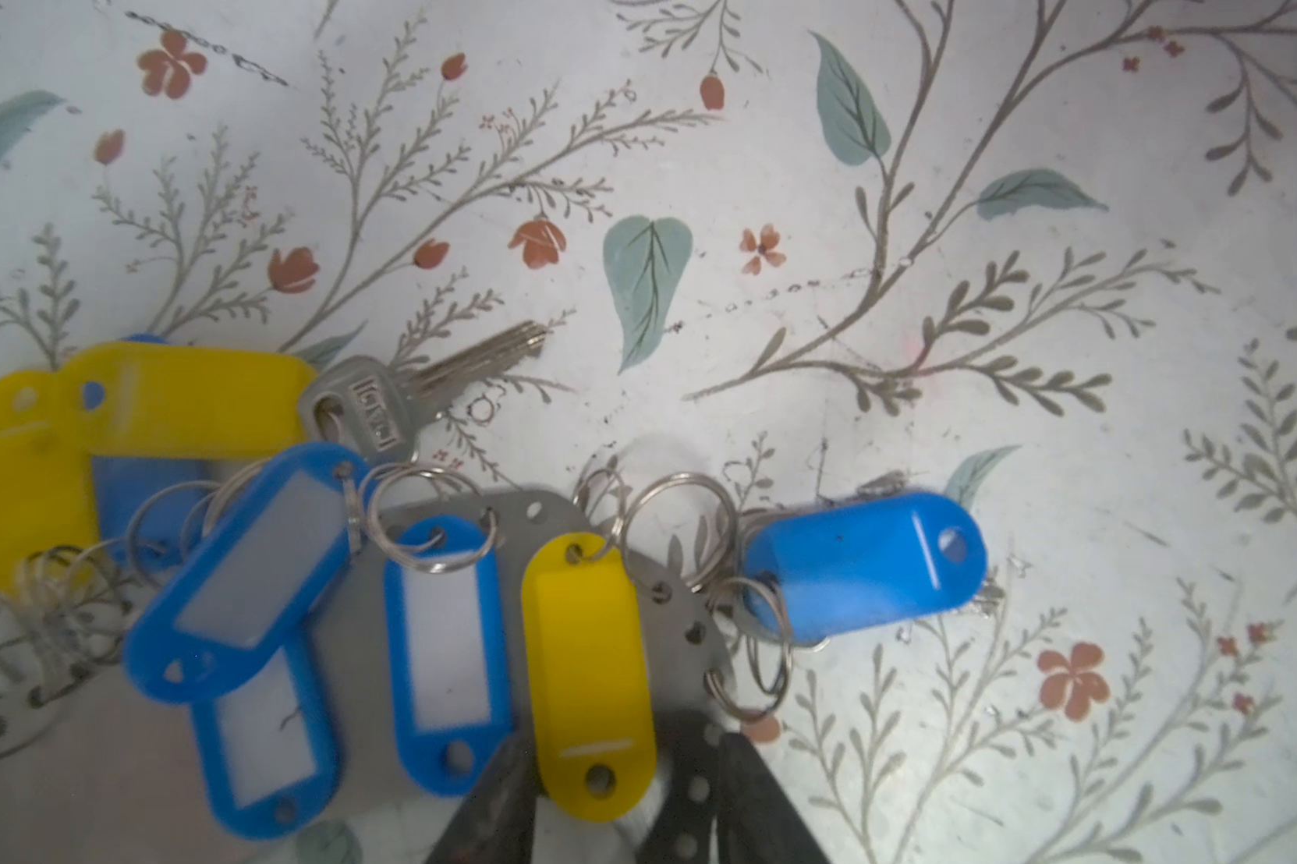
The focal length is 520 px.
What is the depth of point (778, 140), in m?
0.120
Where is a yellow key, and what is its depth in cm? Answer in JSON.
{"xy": [32, 508], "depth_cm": 10.7}
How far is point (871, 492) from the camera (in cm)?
10.8
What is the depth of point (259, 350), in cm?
11.6
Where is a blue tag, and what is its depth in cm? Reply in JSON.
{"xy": [874, 563], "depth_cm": 9.9}
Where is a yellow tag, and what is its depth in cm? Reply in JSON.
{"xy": [583, 632], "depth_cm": 10.0}
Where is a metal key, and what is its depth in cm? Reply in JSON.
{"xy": [365, 407], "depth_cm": 11.0}
